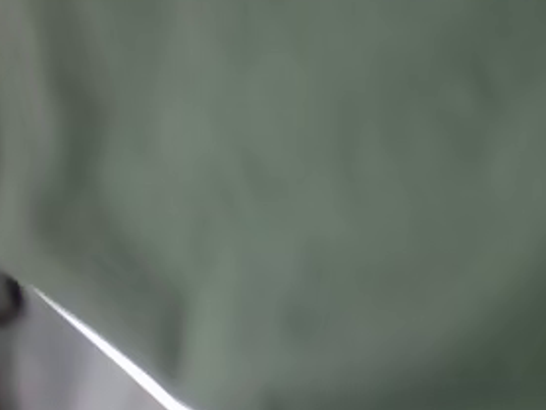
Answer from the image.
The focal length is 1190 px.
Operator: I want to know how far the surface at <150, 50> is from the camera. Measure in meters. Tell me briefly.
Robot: Close to 0.334 m.
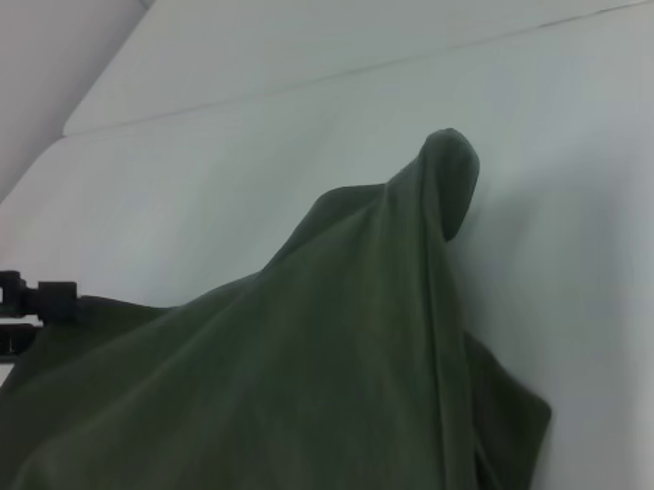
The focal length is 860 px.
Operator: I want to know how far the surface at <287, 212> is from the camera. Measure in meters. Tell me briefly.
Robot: Close to 0.490 m.
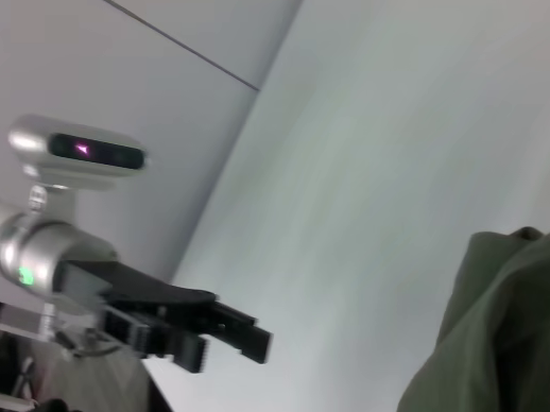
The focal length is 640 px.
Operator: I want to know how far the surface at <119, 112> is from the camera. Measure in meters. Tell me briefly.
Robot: Close to 0.860 m.
